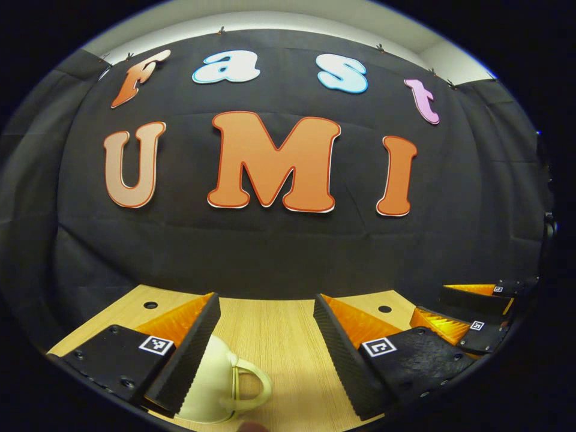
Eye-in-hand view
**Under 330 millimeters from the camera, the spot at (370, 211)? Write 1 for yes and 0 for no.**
0

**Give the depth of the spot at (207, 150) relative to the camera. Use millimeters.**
490 millimeters

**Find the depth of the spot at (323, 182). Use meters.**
0.536 meters

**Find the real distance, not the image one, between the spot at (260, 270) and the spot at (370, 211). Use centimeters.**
41.0 centimeters

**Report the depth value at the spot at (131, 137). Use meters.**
0.438 meters

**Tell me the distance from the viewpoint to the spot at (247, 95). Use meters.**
0.459 meters

